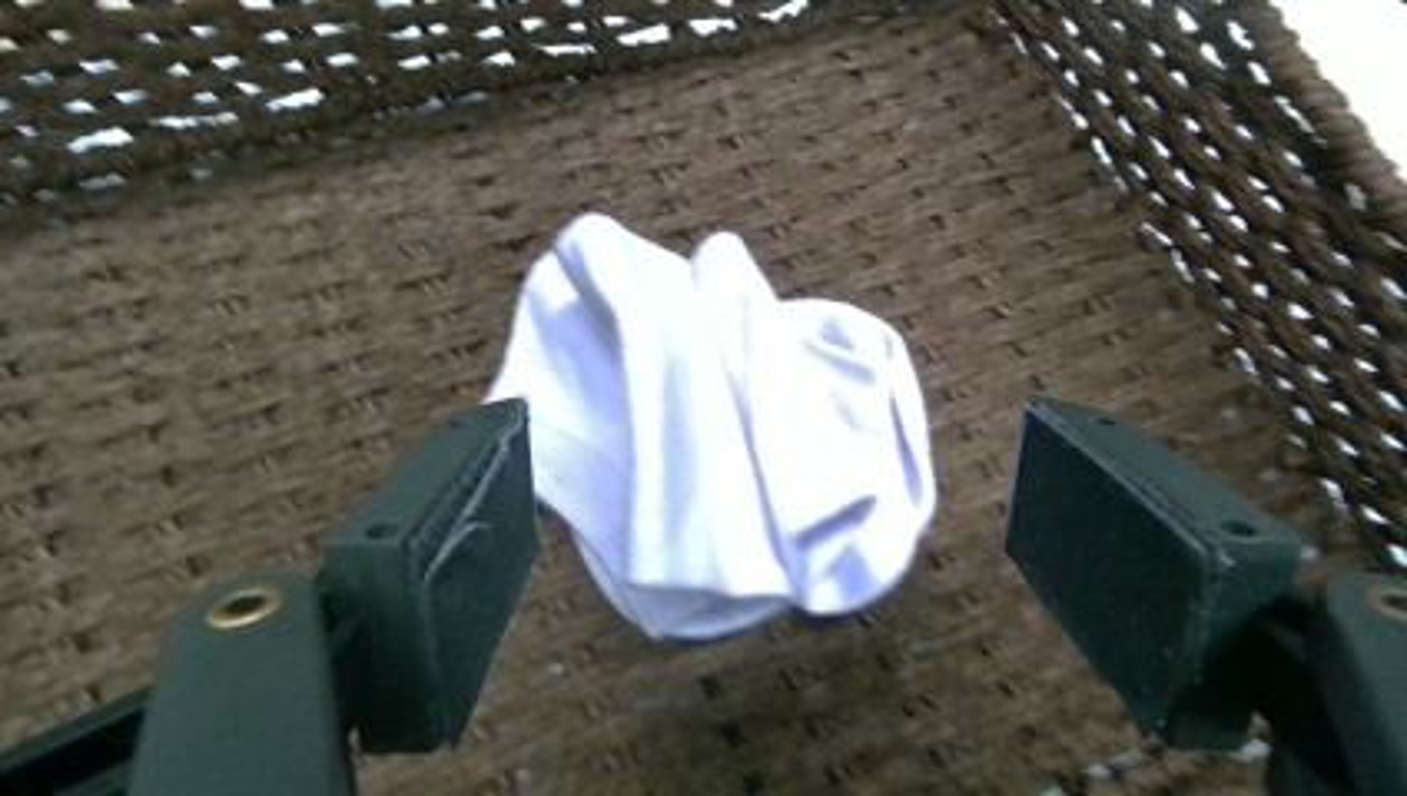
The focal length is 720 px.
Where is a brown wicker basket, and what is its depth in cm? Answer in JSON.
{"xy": [267, 257], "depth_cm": 19.5}
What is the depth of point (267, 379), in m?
0.185
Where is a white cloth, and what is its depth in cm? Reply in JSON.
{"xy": [735, 465], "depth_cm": 15.4}
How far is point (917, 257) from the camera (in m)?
0.222
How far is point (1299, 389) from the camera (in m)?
0.206
